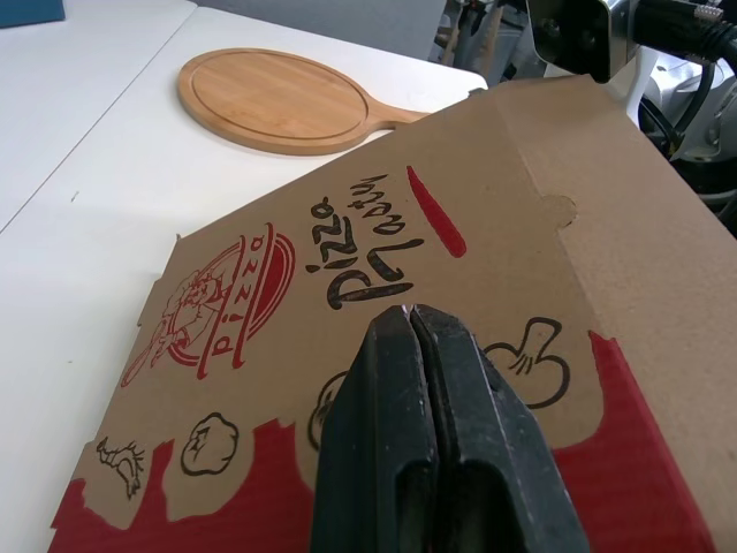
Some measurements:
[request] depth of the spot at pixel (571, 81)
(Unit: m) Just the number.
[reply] 0.185
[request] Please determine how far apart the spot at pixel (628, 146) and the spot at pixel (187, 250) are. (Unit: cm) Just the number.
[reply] 20.6
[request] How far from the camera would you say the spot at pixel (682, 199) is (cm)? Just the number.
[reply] 12.3
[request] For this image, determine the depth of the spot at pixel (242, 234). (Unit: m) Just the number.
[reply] 0.211
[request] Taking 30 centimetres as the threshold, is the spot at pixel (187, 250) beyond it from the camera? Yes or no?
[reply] no
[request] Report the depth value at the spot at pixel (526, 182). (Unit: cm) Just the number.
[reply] 14.0
